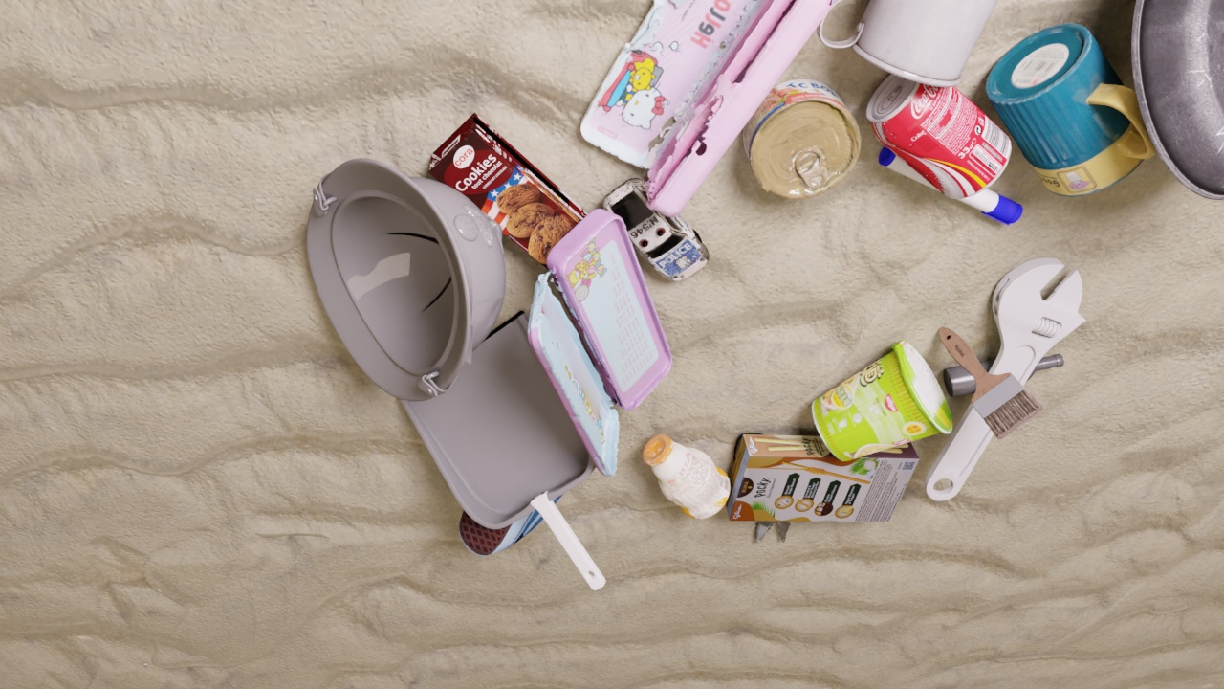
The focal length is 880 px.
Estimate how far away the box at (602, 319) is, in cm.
75.2
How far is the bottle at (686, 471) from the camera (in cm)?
93.0
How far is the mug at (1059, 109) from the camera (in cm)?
65.7
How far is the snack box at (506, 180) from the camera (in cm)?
72.0
